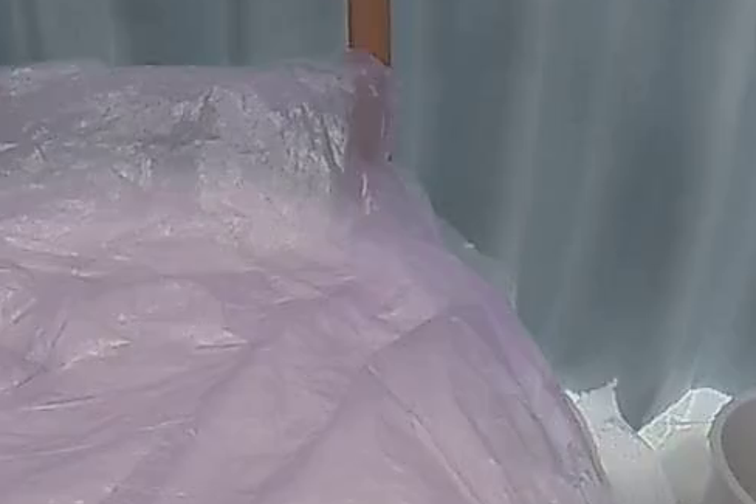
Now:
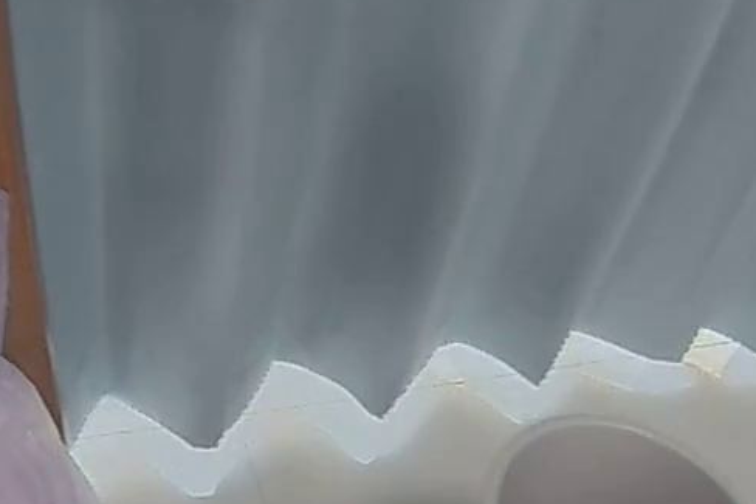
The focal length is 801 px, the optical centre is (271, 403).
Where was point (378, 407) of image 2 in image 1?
[632, 421]
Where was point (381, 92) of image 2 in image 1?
[635, 137]
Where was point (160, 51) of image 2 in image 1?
[467, 92]
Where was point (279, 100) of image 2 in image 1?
[555, 129]
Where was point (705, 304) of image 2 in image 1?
out of view
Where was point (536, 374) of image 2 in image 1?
out of view
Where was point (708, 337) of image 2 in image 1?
out of view
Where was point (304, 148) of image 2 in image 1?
[574, 181]
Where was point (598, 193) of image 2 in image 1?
out of view
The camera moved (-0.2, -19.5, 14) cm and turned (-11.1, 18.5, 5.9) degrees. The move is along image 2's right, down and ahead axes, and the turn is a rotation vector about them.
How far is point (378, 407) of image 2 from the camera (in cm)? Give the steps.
Same point in image 1: (632, 421)
Lens distortion: too large to triangulate
Estimated depth: about 83.7 cm
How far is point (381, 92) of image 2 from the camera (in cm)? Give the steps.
Same point in image 1: (635, 137)
Lens distortion: too large to triangulate
Estimated depth: about 63.4 cm
